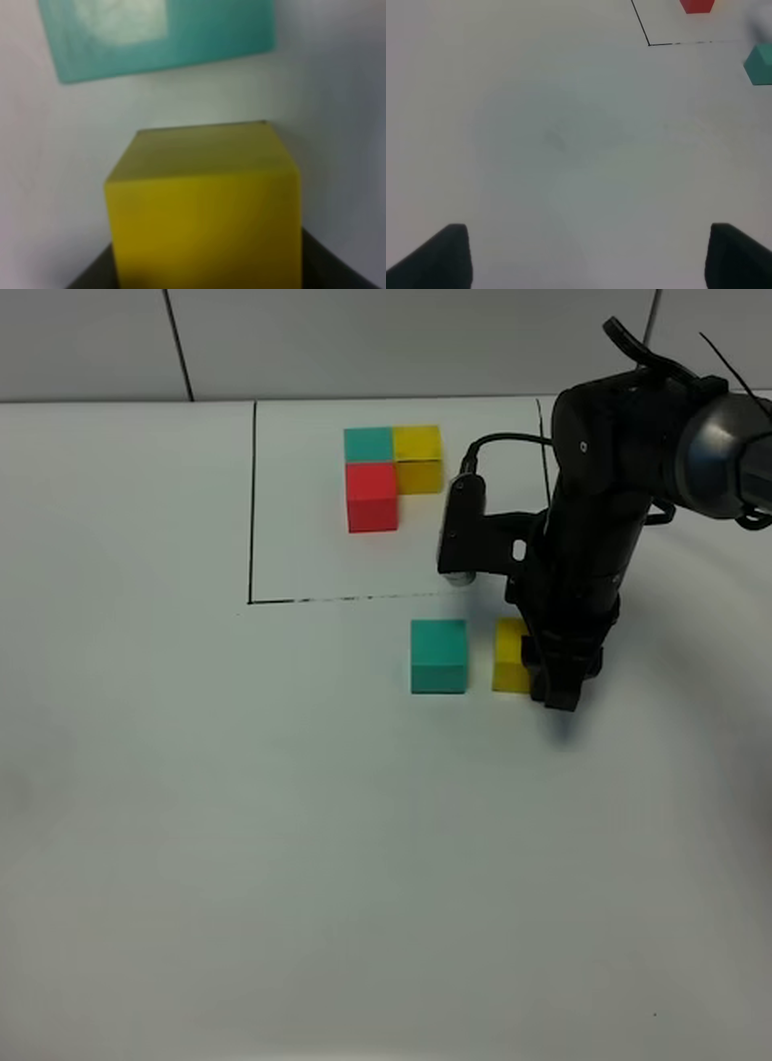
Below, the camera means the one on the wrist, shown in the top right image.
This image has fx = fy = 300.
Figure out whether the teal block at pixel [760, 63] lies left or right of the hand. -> right
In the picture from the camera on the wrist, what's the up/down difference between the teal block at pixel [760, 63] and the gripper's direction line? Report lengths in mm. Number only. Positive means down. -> -16
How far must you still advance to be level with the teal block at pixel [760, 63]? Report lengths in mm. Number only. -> 340
